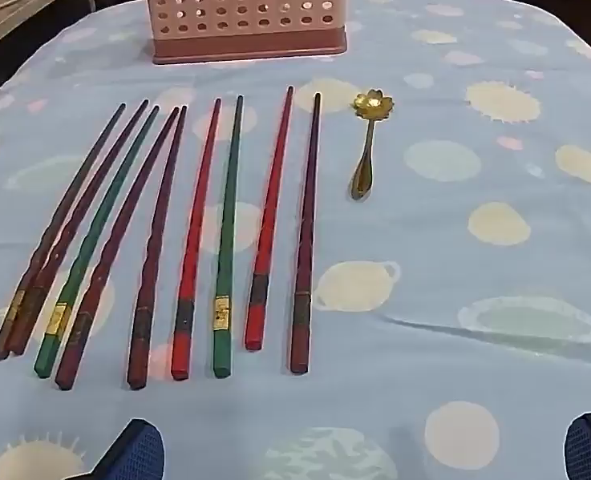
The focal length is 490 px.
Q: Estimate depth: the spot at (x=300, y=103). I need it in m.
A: 0.367 m
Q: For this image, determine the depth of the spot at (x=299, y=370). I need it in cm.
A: 20.1 cm
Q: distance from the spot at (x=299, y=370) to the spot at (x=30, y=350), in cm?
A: 13.5 cm
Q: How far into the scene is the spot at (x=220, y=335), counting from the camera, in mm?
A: 213 mm
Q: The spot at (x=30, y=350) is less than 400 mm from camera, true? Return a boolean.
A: true
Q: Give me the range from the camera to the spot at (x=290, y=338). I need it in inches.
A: 8.4 in
